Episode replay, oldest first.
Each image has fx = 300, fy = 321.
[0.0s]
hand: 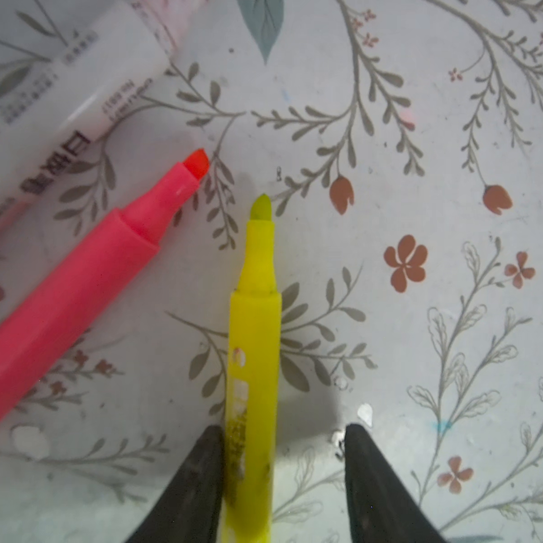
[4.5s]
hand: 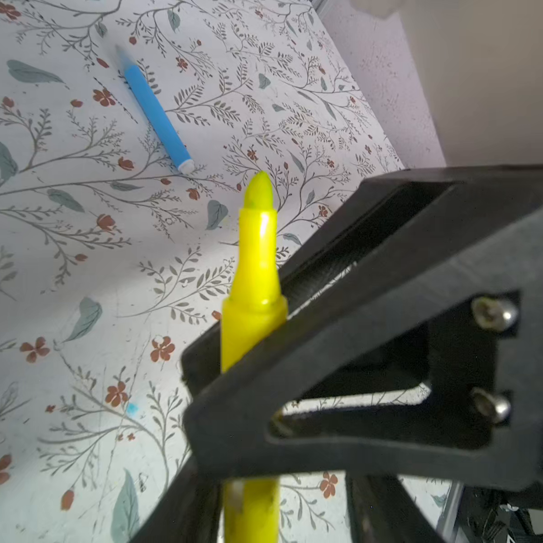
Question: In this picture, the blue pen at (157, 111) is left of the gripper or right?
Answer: Left.

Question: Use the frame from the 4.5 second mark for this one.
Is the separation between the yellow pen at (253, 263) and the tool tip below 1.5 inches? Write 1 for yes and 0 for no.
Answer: 0

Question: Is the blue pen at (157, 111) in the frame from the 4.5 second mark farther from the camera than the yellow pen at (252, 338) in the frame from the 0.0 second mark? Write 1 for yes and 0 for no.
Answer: 1

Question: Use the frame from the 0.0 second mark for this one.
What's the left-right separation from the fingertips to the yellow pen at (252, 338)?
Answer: Left by 0.3 inches.

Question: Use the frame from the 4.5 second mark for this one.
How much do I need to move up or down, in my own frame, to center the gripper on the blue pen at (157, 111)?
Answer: Up by 3.3 inches.

